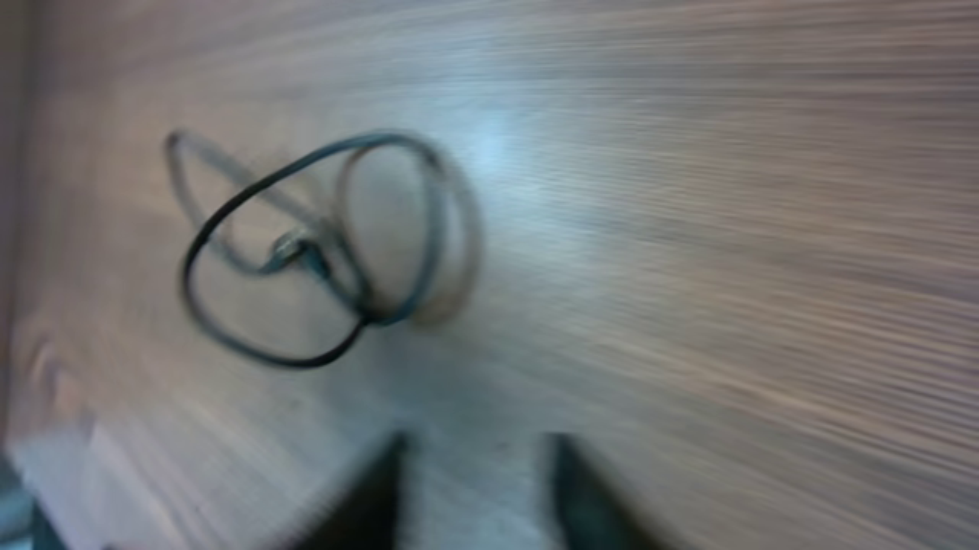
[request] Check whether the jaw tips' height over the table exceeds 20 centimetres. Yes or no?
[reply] no
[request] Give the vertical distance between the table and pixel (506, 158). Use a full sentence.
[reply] Relative to the table, the height of pixel (506, 158) is 0.0 centimetres.
